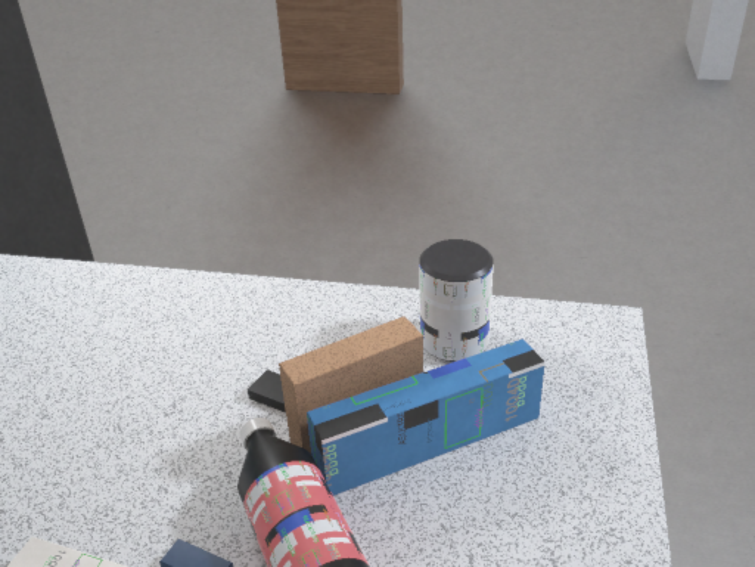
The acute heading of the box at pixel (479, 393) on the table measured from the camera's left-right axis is 24°.
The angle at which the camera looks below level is 36°.
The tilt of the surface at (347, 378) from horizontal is 90°.
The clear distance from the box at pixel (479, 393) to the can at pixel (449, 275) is 6.4 centimetres.
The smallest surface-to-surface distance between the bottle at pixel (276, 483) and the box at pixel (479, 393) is 0.5 centimetres.
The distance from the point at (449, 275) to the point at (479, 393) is 12.6 centimetres.
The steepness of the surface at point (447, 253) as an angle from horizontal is 0°.
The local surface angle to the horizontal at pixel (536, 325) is 0°.
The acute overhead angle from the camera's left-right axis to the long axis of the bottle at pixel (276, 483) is 65°.
